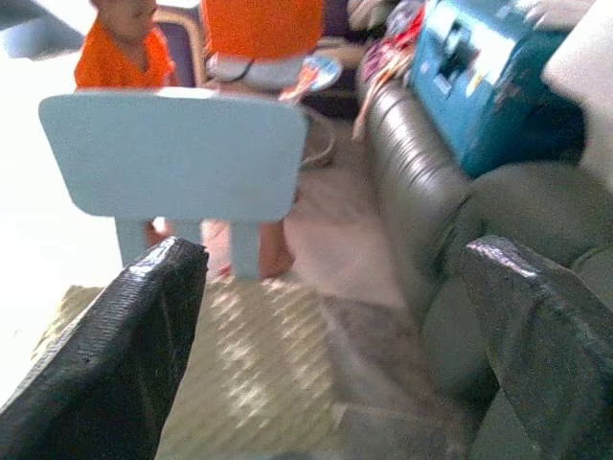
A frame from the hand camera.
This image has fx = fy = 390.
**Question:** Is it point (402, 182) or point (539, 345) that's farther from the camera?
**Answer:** point (402, 182)

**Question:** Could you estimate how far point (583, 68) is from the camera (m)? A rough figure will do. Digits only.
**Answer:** 0.52

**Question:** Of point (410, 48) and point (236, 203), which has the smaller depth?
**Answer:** point (236, 203)

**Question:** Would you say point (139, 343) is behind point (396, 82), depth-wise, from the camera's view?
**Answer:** No

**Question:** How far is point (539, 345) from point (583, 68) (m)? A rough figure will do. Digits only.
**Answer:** 0.61

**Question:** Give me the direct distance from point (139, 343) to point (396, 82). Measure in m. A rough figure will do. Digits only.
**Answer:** 1.32

